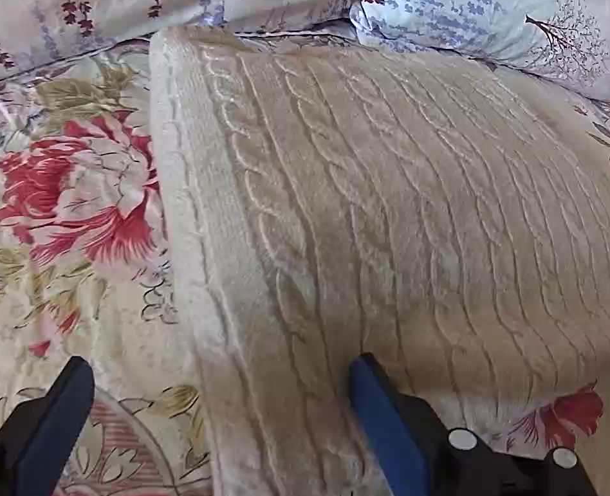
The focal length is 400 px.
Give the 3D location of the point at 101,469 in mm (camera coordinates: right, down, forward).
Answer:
(-71, 82, 114)

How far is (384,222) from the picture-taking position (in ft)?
0.415

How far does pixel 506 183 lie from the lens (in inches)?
5.90

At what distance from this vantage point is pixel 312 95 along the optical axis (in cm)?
15.8

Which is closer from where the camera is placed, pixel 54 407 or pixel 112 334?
pixel 54 407

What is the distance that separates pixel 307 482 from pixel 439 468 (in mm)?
42

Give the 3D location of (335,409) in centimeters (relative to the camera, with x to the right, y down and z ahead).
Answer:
(1.0, 4.5, 10.5)

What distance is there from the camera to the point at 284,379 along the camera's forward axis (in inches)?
4.12

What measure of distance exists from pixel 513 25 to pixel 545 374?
0.307 m

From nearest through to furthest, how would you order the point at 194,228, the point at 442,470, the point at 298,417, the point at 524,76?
1. the point at 442,470
2. the point at 298,417
3. the point at 194,228
4. the point at 524,76

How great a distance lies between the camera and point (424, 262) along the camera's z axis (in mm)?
126

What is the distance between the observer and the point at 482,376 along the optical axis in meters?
0.115

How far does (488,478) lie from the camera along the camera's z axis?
0.213ft

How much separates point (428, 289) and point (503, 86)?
16.4 centimetres

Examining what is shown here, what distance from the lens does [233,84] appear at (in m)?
0.154

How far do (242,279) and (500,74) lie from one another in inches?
13.62

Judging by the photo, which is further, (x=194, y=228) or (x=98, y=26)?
(x=98, y=26)

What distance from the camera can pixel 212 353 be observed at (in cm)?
10.7

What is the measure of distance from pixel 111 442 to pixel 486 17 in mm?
389

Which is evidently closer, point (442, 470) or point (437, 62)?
point (442, 470)

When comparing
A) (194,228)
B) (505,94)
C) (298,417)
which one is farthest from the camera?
(505,94)

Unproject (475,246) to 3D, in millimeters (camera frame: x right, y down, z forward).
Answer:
(62, -1, 134)

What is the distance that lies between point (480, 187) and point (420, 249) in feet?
0.143
